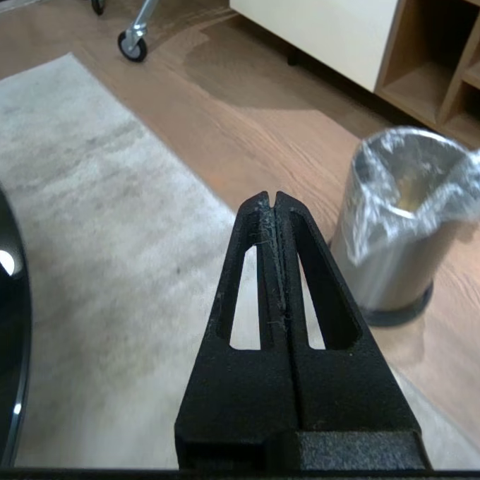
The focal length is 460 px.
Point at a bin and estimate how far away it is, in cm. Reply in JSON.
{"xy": [402, 233], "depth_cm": 59.5}
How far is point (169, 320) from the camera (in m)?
0.88
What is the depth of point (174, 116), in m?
1.30
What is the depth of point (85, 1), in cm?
176.8
